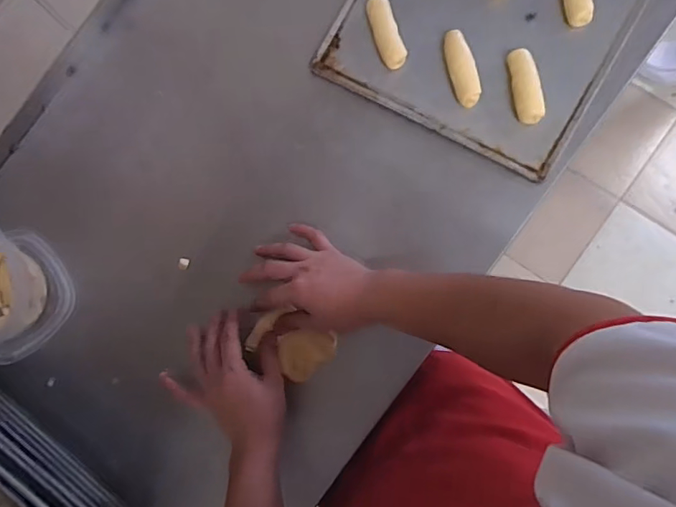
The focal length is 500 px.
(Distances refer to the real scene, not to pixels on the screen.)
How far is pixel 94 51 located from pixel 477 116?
21.27 inches

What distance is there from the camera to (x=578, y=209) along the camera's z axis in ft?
4.76

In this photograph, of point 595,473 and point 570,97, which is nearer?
point 595,473

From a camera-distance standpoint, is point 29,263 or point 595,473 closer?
point 595,473

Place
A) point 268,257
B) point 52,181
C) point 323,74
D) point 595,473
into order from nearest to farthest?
point 595,473, point 268,257, point 323,74, point 52,181

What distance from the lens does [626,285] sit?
1.43 m

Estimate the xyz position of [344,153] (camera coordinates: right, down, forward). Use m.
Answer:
(0.009, -0.127, 0.655)

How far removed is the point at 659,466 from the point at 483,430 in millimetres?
359

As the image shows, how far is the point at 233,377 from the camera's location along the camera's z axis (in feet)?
1.80

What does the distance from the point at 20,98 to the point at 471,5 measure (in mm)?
606

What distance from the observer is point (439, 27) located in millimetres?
653

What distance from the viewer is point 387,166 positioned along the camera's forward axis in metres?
0.65

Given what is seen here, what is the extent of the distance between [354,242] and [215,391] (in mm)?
249

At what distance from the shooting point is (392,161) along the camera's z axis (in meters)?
0.65

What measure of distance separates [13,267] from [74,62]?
30.2 cm

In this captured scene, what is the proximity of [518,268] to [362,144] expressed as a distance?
3.071 ft

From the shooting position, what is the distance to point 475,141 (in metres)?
0.64

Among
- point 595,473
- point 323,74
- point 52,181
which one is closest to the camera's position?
point 595,473

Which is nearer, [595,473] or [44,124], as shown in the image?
[595,473]

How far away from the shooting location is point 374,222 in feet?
2.12

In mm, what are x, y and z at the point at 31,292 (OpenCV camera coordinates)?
(-398, 52, 644)

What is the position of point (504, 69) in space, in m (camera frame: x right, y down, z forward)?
(0.205, -0.224, 0.635)

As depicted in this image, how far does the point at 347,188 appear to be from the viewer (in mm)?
653
